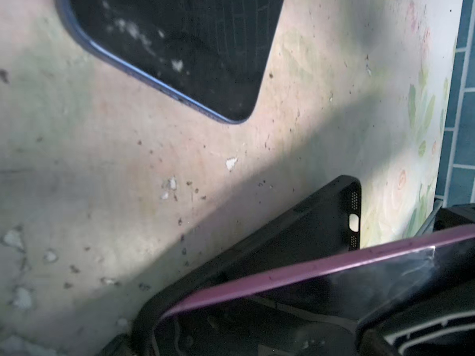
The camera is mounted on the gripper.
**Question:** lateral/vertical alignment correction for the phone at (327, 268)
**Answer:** Right 3.1 cm; up 2.1 cm.

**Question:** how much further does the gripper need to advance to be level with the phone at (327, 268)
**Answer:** 1.2 cm.

